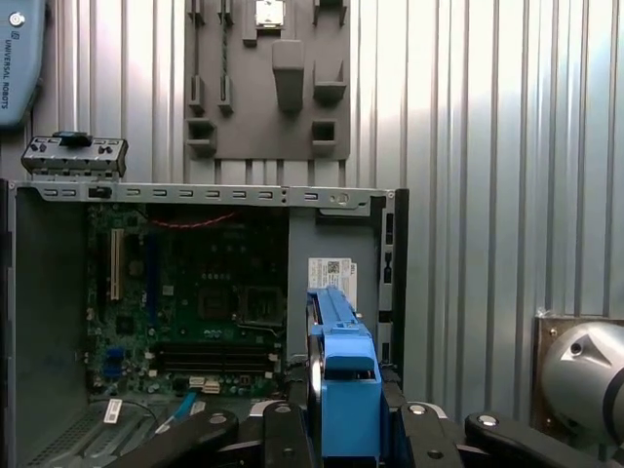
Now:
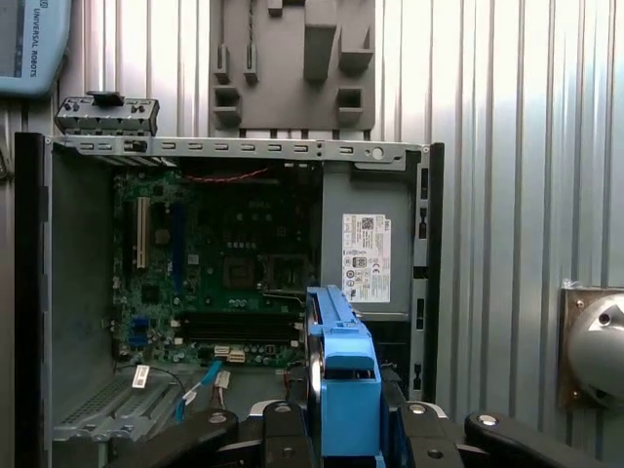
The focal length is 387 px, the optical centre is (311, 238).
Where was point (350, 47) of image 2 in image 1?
[323, 80]
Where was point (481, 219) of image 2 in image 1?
[455, 249]
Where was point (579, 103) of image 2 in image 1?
[553, 134]
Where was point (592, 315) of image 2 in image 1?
[565, 344]
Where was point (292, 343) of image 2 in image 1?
[266, 374]
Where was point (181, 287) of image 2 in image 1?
[156, 318]
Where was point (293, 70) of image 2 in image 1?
[268, 101]
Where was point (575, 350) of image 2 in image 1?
[548, 379]
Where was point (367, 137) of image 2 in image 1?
[342, 168]
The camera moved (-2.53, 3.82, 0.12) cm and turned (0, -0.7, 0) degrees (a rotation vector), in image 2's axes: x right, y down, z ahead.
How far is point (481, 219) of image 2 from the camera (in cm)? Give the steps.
Same point in image 1: (455, 249)
Lens distortion: small
With the camera's turn undone = (455, 249) rotated by (0, 0.7, 0) degrees = (460, 249)
Parallax in y = 249 - 219 = 30 px
Pixels from centre = 249 - 238 = 11 px
Depth = (focal length * move down - pixels from centre * move ahead) / parallax = (387 * 3.82 - 11 * 0.12) / 30 = (1478.34 - 1.32) / 30 = 1477.02 / 30 = 49.2 cm
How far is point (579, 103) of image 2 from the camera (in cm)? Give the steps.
Same point in image 1: (553, 134)
Lens distortion: small
With the camera's turn undone = (553, 134) rotated by (0, 0.7, 0) degrees = (560, 133)
Parallax in y = 133 - 103 = 30 px
Pixels from centre = 133 - 238 = -105 px
Depth = (focal length * move down - pixels from centre * move ahead) / parallax = (387 * 3.82 - (-105) * 0.12) / 30 = (1478.34 - (-12.6)) / 30 = 1490.94 / 30 = 49.7 cm
